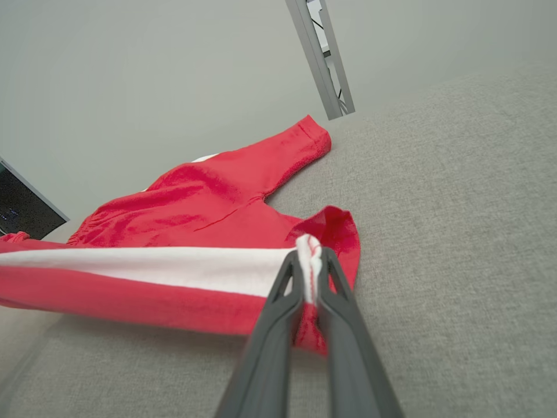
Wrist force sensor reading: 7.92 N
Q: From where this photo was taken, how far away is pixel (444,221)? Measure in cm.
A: The distance between the lens and pixel (444,221) is 16 centimetres.
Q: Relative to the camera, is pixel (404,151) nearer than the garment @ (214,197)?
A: Yep.
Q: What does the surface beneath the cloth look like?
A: It is a plain grey surface with a slightly textured, fabric-like look.
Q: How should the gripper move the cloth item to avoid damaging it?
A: Hold it firmly by the fabric and lift it slowly so that it doesn't get yanked or snagged.
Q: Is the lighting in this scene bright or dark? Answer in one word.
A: Bright
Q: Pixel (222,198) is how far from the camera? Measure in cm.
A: The photo places pixel (222,198) at a depth of 29 centimetres.
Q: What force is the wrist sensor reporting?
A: The wrist sensor is reporting a force of 7.92 N.
